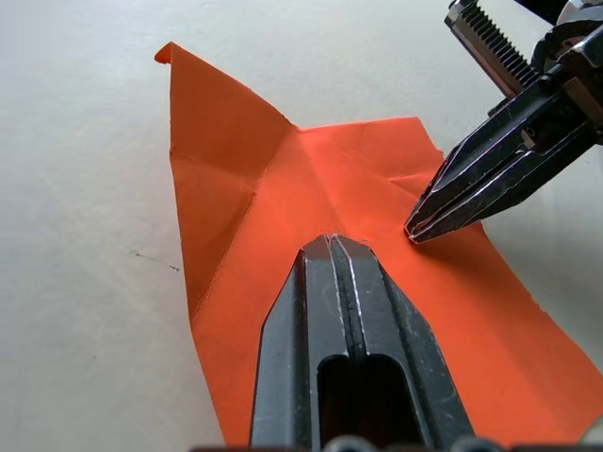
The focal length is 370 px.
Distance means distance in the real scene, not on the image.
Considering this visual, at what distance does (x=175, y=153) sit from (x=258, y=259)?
45 mm

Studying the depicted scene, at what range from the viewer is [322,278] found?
71 mm

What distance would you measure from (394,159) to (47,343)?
142mm

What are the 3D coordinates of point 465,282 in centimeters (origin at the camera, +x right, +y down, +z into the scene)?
(6.4, 2.3, 14.4)

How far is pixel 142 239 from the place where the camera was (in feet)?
0.365

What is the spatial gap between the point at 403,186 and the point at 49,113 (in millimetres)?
135

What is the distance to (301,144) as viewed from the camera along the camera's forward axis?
0.141m

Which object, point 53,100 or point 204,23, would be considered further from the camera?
point 204,23

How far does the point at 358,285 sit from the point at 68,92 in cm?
12.9

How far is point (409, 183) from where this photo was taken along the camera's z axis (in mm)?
172

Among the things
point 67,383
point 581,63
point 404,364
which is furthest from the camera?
point 581,63

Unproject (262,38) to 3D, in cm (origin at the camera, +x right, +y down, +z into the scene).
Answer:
(-2.1, -10.2, 20.1)

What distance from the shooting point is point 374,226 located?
0.454 feet

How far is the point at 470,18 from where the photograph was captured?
6.11 inches

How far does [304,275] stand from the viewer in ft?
0.236

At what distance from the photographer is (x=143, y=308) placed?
4.07 inches

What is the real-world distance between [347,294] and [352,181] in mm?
82

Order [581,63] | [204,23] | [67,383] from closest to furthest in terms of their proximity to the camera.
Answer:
[67,383]
[581,63]
[204,23]

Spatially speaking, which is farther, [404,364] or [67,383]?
[67,383]

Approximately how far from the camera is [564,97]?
128 mm

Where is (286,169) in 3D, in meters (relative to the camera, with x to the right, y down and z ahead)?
(-0.005, -0.019, 0.130)

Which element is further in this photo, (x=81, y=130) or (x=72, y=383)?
(x=81, y=130)
